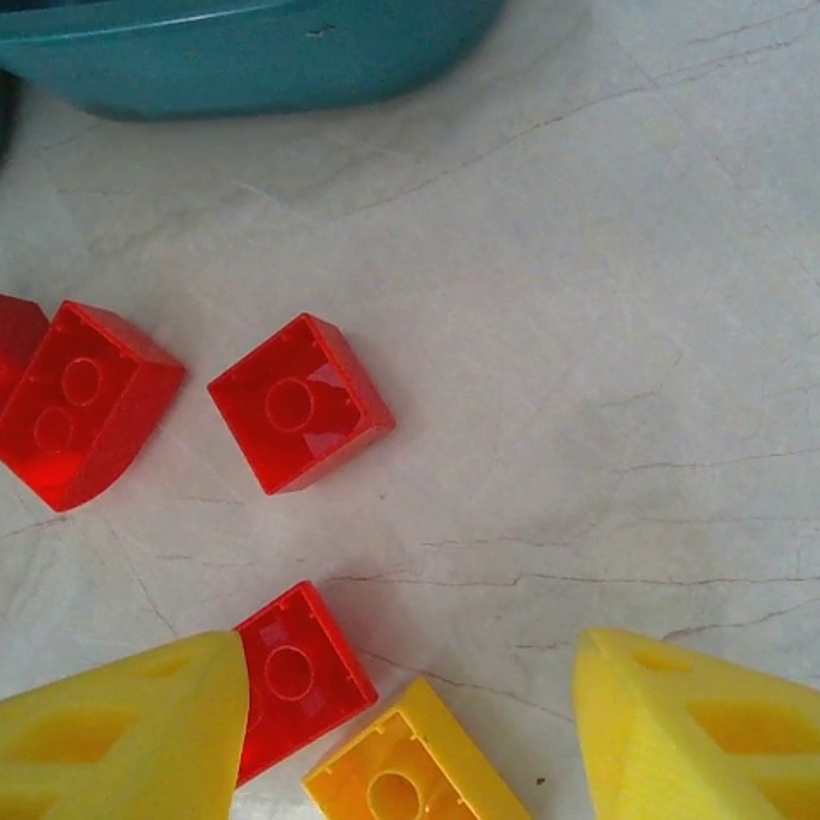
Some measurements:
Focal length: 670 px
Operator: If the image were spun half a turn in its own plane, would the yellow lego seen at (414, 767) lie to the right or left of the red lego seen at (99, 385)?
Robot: left
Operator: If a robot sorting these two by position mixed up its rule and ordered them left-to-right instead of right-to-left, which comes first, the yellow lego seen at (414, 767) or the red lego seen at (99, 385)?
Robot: the red lego
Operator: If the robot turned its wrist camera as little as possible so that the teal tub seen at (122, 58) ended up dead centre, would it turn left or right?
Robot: left
